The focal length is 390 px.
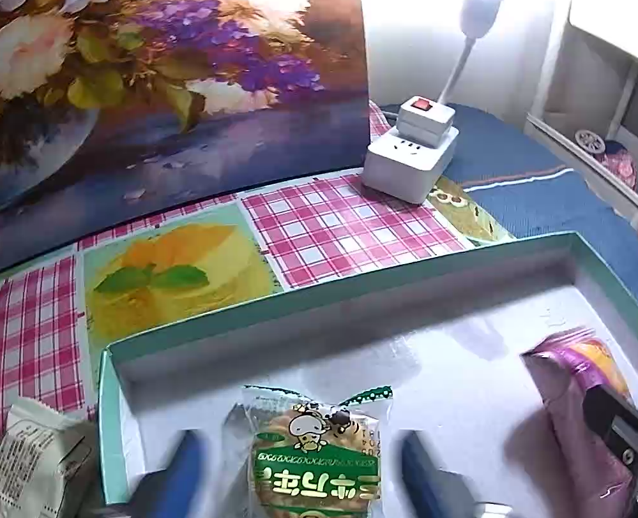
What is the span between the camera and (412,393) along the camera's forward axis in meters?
0.172

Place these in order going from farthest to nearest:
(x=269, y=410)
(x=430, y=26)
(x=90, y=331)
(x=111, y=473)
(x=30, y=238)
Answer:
(x=430, y=26) > (x=30, y=238) > (x=90, y=331) > (x=269, y=410) > (x=111, y=473)

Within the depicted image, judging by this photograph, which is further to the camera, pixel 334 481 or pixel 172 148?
pixel 172 148

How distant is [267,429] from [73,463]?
89mm

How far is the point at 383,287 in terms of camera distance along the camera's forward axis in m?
0.193

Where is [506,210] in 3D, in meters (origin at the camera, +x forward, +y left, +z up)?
(0.293, -0.150, 0.044)

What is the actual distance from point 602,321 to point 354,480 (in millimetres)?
205

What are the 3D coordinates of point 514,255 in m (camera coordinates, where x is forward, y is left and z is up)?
(0.219, -0.118, 0.007)

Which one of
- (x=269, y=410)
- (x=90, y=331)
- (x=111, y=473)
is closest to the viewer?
(x=111, y=473)

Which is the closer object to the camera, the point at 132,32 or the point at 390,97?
the point at 132,32

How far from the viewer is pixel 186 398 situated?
0.164 metres

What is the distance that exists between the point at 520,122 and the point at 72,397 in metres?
0.599

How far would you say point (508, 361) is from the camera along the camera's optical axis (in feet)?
0.614

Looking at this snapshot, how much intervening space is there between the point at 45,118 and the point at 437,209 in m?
0.282

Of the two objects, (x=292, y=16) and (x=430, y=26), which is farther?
(x=430, y=26)

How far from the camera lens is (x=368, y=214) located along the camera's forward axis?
0.273 meters

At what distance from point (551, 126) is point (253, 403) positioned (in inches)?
22.19

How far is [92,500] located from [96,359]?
7.6cm

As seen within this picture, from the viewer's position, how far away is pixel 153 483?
73 millimetres

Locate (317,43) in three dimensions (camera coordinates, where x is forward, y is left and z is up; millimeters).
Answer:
(259, -1, 160)

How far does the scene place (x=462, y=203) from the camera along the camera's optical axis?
0.958ft

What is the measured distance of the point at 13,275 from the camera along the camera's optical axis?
0.734 ft

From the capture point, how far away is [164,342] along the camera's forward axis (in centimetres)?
16.0
